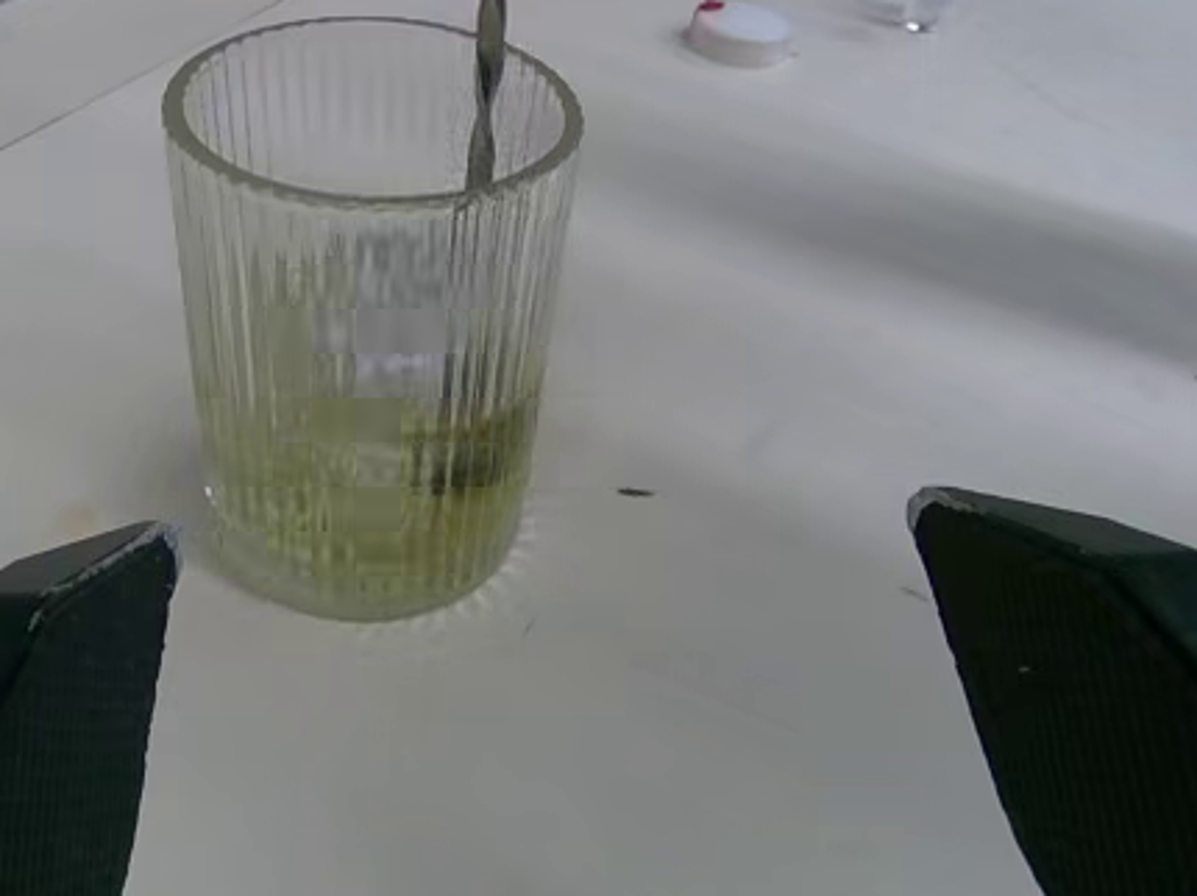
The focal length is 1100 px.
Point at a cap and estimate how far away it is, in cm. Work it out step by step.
Location: (736, 29)
Endpoints: (683, 30), (788, 40)
Apparent span = sqrt((788 - 683)**2 + (40 - 30)**2) = 105 px
Actual span ~ 3.9 cm
Depth = focal length * actual span / apparent span = 1100 * 3.9 / 105 = 40.9 cm
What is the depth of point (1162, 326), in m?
0.30
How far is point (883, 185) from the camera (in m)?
0.35
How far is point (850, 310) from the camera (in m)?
0.30
